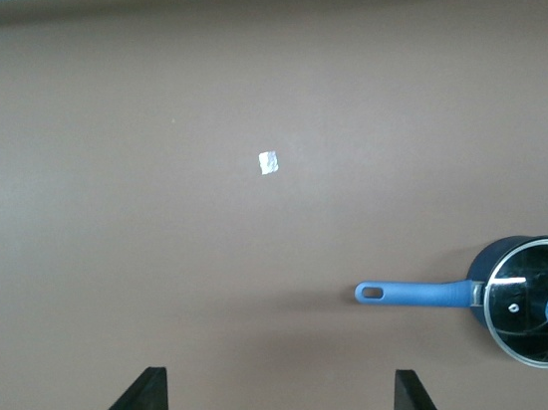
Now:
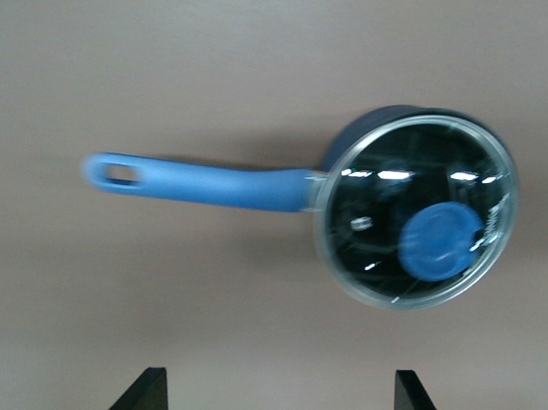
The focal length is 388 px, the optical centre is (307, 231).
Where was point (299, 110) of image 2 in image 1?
[449, 248]
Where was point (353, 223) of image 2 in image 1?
[509, 308]
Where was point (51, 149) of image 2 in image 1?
[302, 288]
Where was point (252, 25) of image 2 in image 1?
[417, 205]
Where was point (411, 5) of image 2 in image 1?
[506, 181]
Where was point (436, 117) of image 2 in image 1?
[543, 240]
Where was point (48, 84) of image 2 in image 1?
[305, 251]
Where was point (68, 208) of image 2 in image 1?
[308, 325]
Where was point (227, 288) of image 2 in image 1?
hidden
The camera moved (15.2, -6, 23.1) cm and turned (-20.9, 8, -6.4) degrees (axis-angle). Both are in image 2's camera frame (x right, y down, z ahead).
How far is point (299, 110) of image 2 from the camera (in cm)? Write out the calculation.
Same point in image 1: (449, 248)
Lens distortion: small
Without the rotation = (449, 248) rotated by (20.9, -8, 6.4) degrees = (400, 118)
Parallax in x = 400 − 299 = 101 px
Pixels from centre = 400 − 307 = 93 px
Depth = (focal length × move right − pixels from centre × move ahead) ÷ parallax = (388 × 15.2 − 93 × 23.1) ÷ 101 = (5897.6 − 2148.3) ÷ 101 = 3749.3 ÷ 101 = 37.1 cm
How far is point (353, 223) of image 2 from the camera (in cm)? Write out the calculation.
Same point in image 1: (509, 308)
Lens distortion: small
Without the rotation = (509, 308) rotated by (20.9, -8, 6.4) degrees = (441, 182)
Parallax in x = 441 − 353 = 88 px
Pixels from centre = 441 − 307 = 134 px
Depth = (focal length × move right − pixels from centre × move ahead) ÷ parallax = (388 × 15.2 − 134 × 23.1) ÷ 88 = (5897.6 − 3095.4) ÷ 88 = 2802.2 ÷ 88 = 31.8 cm
